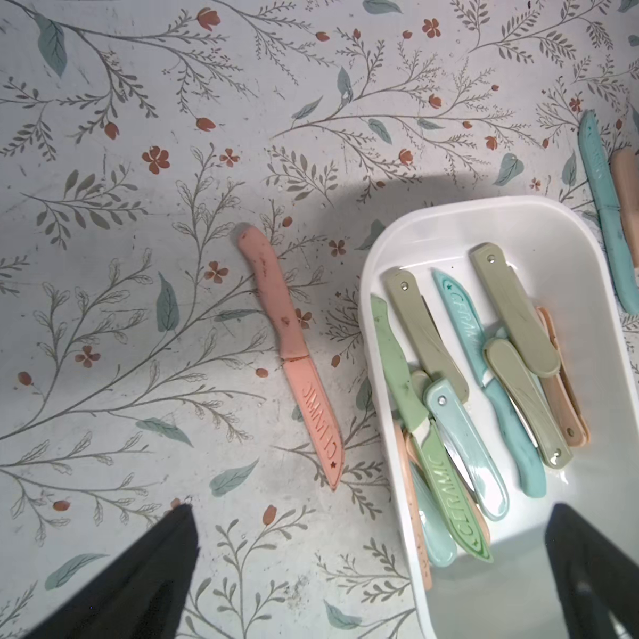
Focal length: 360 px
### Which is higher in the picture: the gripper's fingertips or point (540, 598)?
the gripper's fingertips

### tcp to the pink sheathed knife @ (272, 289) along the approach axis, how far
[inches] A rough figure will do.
6 inches

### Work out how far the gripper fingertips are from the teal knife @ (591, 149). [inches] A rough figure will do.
14 inches

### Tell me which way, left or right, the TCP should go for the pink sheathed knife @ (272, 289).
left

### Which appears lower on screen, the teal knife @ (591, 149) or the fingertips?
the fingertips

